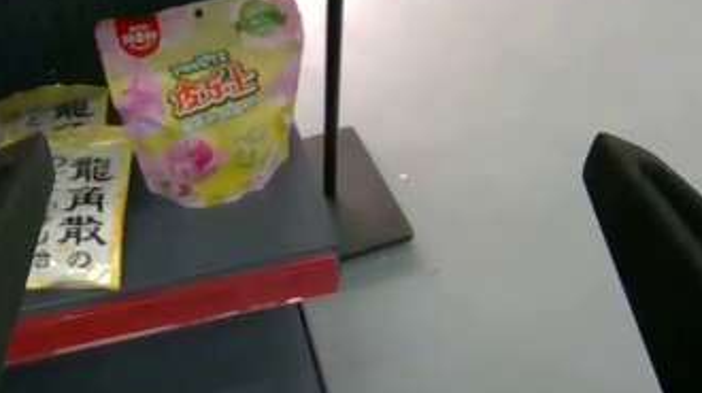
How much distance separates the camera from the surface at column 386, row 219?
Approx. 1.29 m
How far is the surface at column 158, row 109 from where the picture was taken?
Approx. 0.60 m
How much distance separates the camera from the surface at column 413, row 285?
Approx. 1.23 m
Could you estimate how much farther the surface at column 381, row 66 is from the camera than the surface at column 124, row 3?
Approx. 0.83 m
What depth would a depth sensor at the camera report for the surface at column 239, row 1?
Approx. 0.58 m
What depth does the camera see the surface at column 337, row 173 at?
Approx. 1.34 m
Based on this photo, what's the distance between the surface at column 239, row 1 and the surface at column 386, row 219?
Approx. 0.75 m
